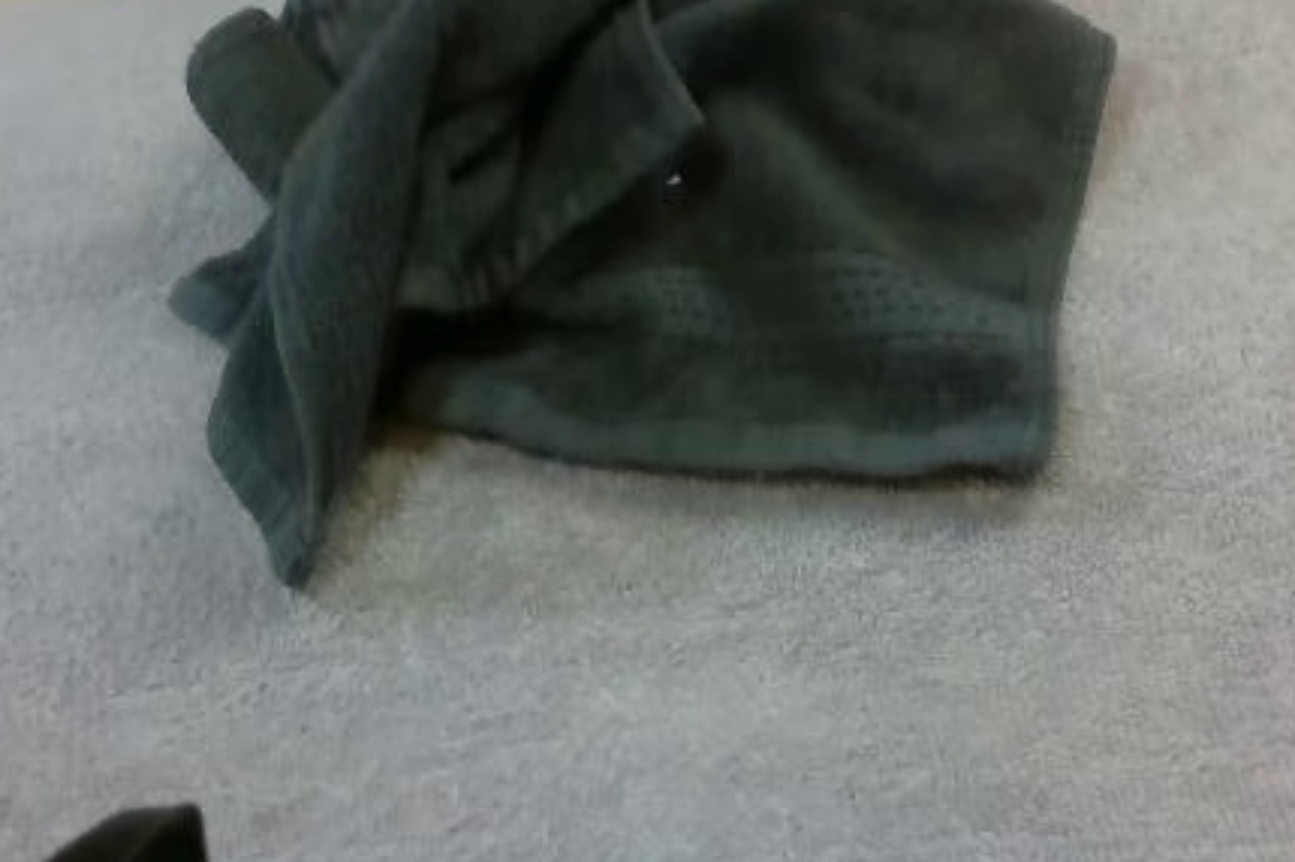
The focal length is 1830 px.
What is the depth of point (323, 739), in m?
0.420
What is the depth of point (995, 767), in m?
0.376
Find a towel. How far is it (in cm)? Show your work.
Position in the image: (670, 161)
Edges: (273, 203), (1106, 75)
Size in the image = sqrt((1106 - 273)^2 + (203 - 75)^2) = 843 px
Real size ≈ 22.2 cm
Depth = focal length * real size / size in the image = 1830 * 22.2 / 843 = 48.2 cm
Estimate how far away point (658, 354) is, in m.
0.467
